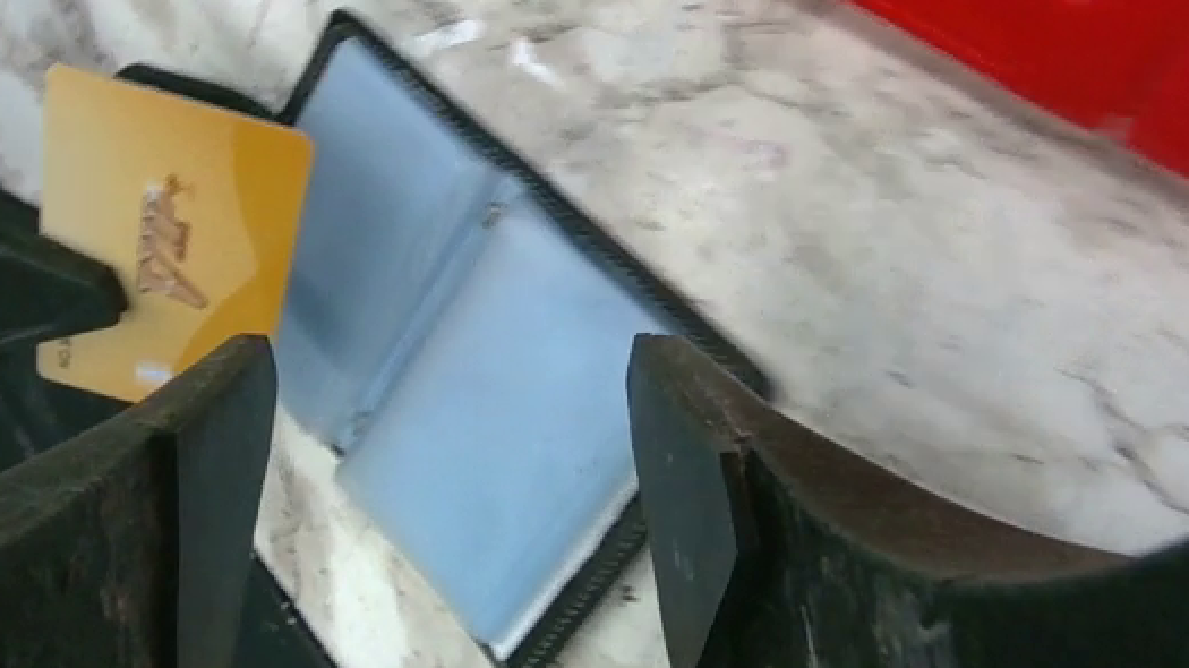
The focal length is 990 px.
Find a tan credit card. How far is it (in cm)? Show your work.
Pixel: (175, 175)
Endpoints: (40, 222), (289, 273)
Size in pixels = sqrt((289 - 40)^2 + (273 - 222)^2) = 254 px
Physical size ≈ 5.4 cm
Distance from the camera = focal length * physical size / size in pixels = 990 * 5.4 / 254 = 21.0 cm
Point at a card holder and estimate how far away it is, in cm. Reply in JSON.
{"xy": [467, 304], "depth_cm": 24.5}
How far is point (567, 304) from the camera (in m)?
0.229
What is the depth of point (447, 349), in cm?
24.8
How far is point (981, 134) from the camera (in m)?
0.186
